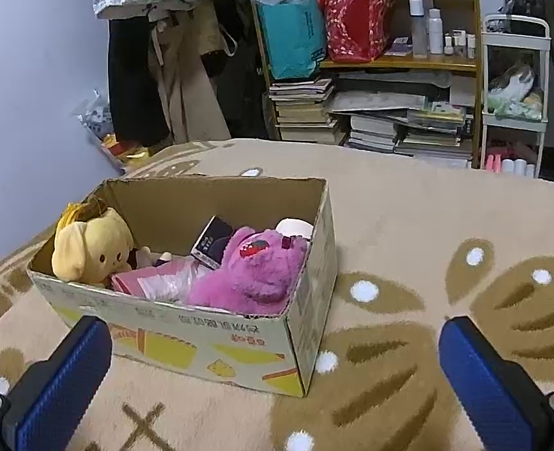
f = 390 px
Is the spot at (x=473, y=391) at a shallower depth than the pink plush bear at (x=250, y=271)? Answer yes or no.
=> Yes.
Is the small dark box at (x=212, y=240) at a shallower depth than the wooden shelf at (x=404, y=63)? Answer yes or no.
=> Yes.
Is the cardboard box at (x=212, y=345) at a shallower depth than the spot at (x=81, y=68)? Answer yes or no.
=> Yes.
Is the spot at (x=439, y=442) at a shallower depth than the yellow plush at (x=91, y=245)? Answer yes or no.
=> Yes.
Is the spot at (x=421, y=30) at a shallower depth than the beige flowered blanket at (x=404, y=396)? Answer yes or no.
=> No.
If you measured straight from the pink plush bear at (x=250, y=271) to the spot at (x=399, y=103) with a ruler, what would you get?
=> Roughly 1.045 metres.
